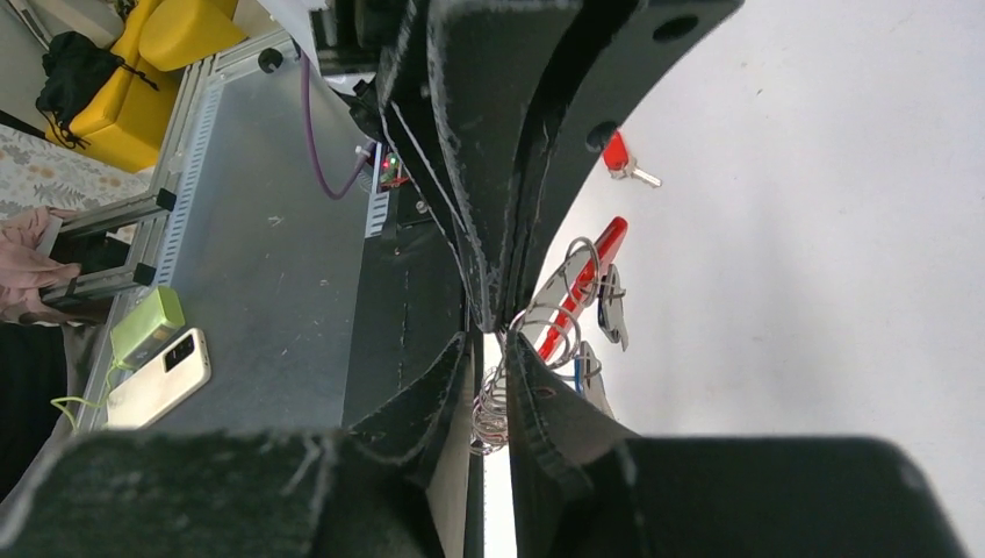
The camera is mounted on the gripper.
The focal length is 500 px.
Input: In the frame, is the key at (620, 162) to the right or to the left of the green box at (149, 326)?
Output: Right.
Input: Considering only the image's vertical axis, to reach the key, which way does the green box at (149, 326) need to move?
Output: Up.
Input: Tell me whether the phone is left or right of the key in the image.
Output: Left.
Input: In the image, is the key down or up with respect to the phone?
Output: Up.
